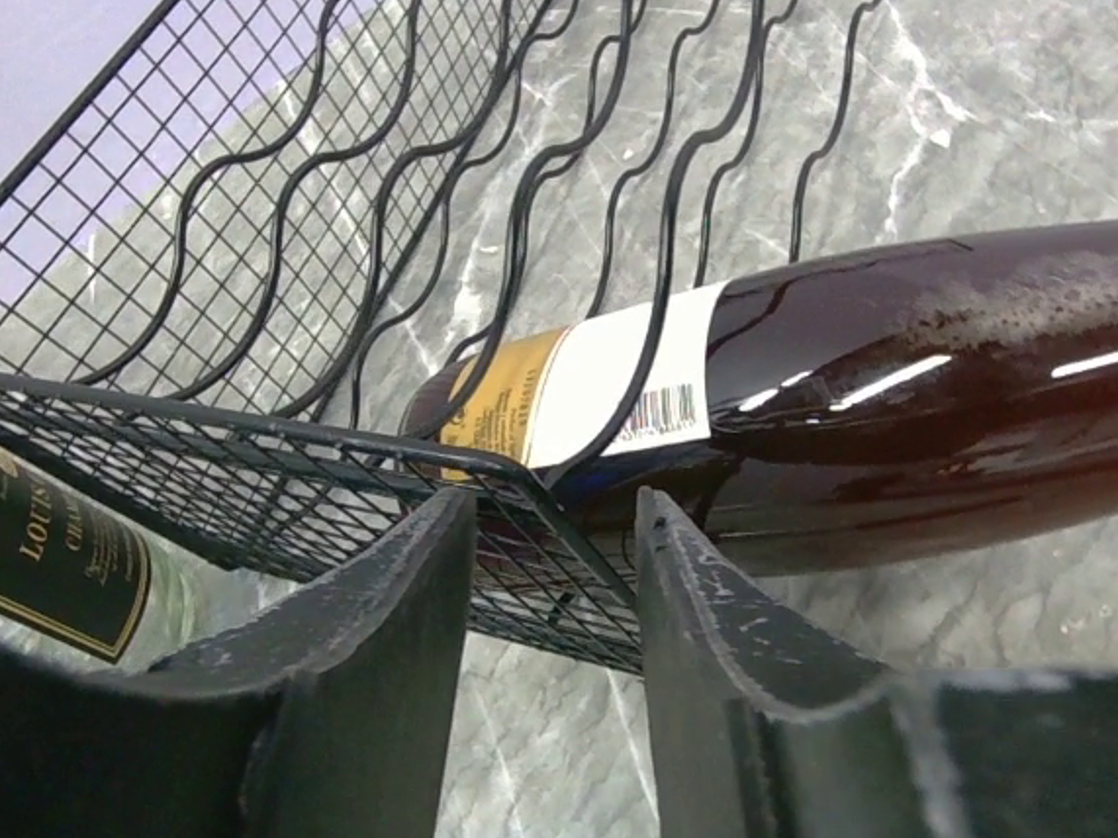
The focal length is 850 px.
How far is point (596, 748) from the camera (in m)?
0.249
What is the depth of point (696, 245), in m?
0.346
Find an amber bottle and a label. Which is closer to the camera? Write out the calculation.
Amber bottle: pixel (991, 386), depth: about 15.5 cm
Label: pixel (18, 547), depth: about 25.2 cm
Comparison: 15.5 < 25.2
Closer to the camera: amber bottle
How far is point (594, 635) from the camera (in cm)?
23.5
